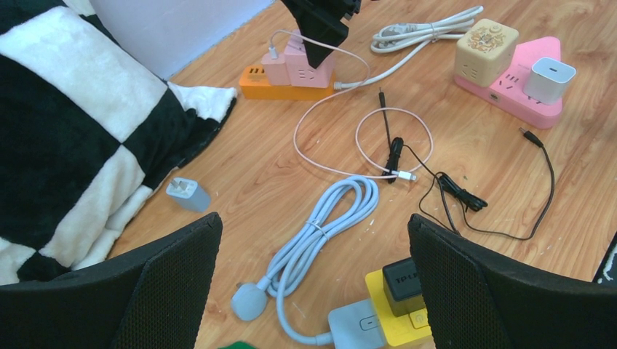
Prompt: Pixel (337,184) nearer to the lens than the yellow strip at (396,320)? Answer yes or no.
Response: no

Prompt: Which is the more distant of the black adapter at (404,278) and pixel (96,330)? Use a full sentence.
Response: When the black adapter at (404,278) and pixel (96,330) are compared by camera distance, the farther is the black adapter at (404,278).

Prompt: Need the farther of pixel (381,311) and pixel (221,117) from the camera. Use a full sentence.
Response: Between pixel (381,311) and pixel (221,117), the one lying at greater depth is pixel (221,117).

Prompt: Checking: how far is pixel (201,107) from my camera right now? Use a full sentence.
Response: Pixel (201,107) lies at roughly 521 millimetres from the camera.

